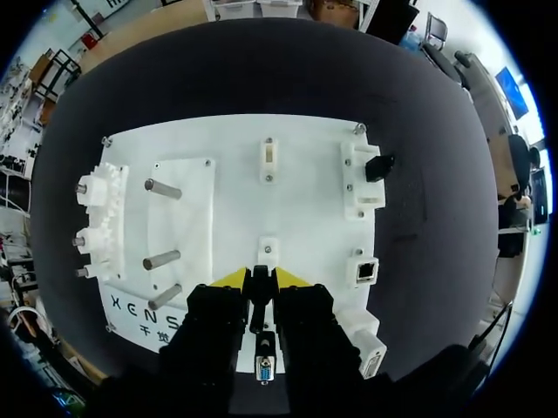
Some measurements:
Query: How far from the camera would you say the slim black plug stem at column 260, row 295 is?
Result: Around 8.9 centimetres.
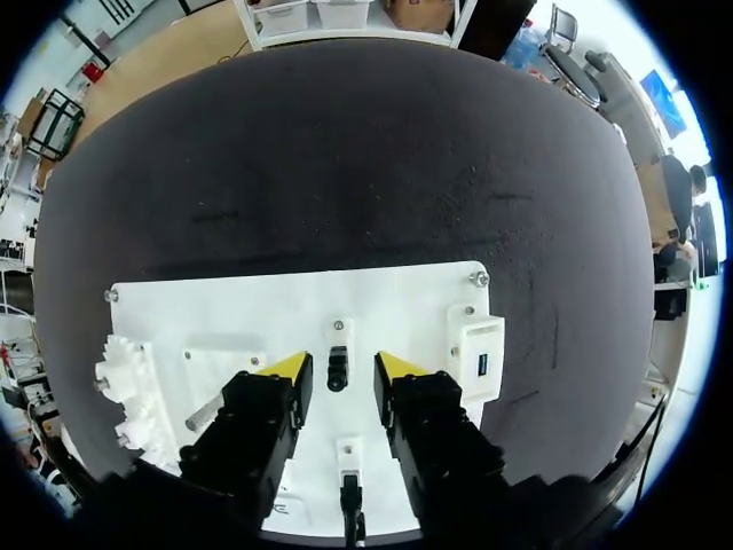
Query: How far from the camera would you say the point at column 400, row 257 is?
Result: Around 14.3 centimetres.
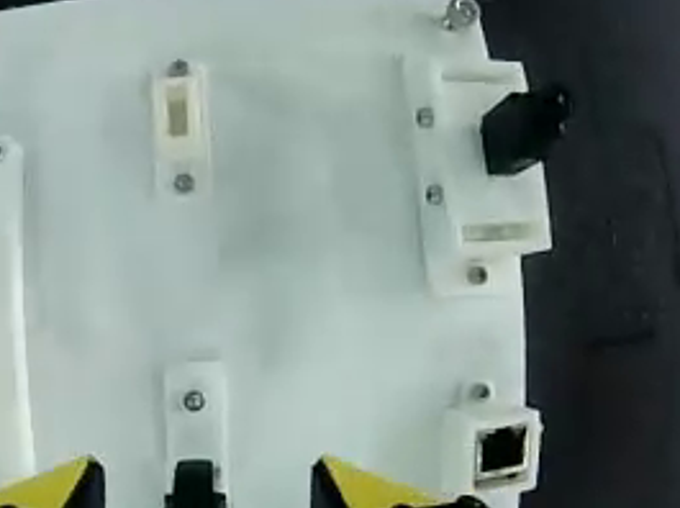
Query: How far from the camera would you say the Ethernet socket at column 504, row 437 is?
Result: Around 13.0 centimetres.
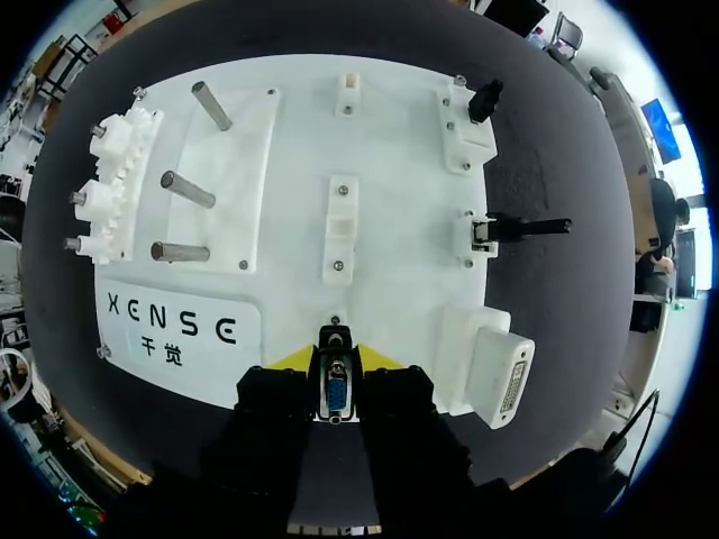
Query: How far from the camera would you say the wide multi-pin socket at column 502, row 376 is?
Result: Around 7.7 centimetres.
